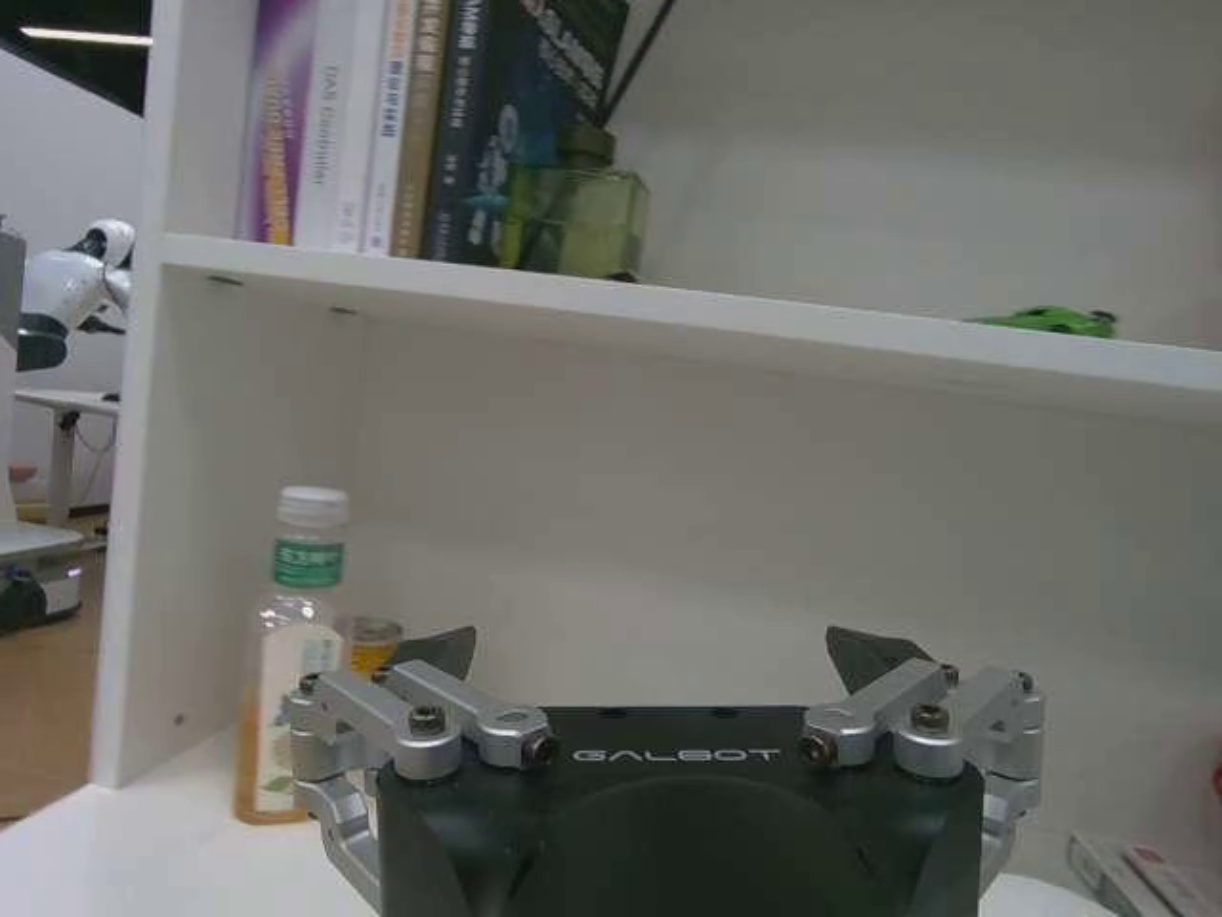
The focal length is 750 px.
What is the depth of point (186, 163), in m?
0.443
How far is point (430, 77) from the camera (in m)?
0.450
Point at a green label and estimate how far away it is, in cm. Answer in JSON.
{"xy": [298, 564], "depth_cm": 45.0}
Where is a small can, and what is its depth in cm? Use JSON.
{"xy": [375, 639], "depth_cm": 54.3}
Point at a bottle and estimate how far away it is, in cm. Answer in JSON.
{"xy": [294, 640], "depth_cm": 44.2}
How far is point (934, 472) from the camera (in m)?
0.581
